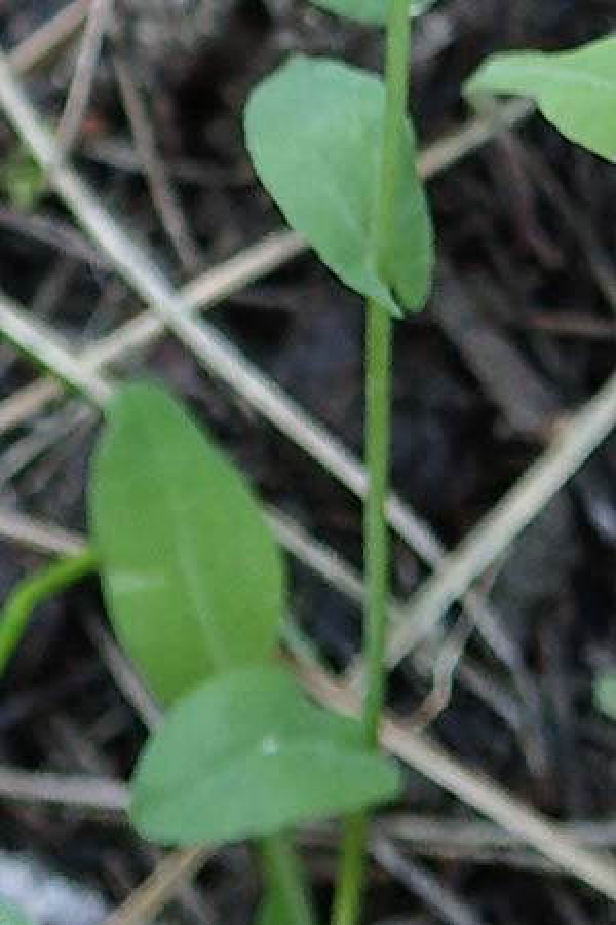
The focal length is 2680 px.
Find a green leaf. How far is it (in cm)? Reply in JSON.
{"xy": [181, 545], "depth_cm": 19.0}
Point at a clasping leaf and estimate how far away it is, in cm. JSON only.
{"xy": [251, 763], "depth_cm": 17.5}
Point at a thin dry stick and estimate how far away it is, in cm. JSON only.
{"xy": [157, 169], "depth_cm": 21.5}
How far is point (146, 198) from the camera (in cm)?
21.6
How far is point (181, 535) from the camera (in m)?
0.19
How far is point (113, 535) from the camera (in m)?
0.19
